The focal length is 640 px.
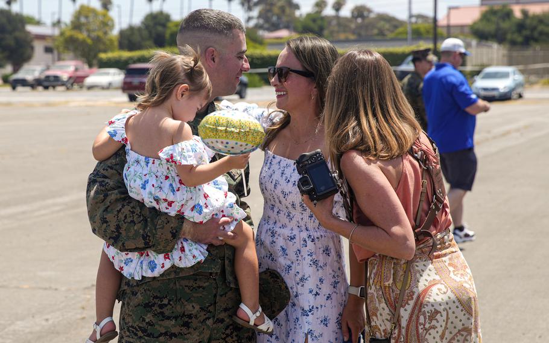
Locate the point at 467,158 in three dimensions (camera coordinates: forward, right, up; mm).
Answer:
(6953, 2082, 140)

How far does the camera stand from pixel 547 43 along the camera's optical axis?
64.8 metres

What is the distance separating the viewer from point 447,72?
712cm

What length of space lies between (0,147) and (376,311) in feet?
42.9

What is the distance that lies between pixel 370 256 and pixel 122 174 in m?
1.03

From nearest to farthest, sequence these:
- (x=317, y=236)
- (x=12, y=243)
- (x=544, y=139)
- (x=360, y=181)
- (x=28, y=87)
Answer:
(x=360, y=181) < (x=317, y=236) < (x=12, y=243) < (x=544, y=139) < (x=28, y=87)

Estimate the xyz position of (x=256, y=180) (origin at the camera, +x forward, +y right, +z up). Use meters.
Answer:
(10.52, -0.30, -0.14)

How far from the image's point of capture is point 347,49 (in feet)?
9.07

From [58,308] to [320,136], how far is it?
330 centimetres

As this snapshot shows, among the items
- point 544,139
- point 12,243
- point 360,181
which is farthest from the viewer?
point 544,139

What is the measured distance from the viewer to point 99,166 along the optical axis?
2.53m

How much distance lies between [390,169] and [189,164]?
0.75 meters

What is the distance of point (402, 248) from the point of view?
236cm

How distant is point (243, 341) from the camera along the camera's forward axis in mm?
2732

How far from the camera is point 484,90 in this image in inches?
1107

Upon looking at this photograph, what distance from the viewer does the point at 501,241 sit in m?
7.05

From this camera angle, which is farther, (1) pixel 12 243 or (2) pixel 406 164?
(1) pixel 12 243

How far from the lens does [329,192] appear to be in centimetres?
241

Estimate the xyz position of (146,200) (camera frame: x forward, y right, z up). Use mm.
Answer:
(2406, -477, -107)

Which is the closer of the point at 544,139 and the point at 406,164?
the point at 406,164

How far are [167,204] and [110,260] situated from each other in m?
0.40

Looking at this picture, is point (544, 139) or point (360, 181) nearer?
point (360, 181)

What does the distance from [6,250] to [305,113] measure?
4.88 metres
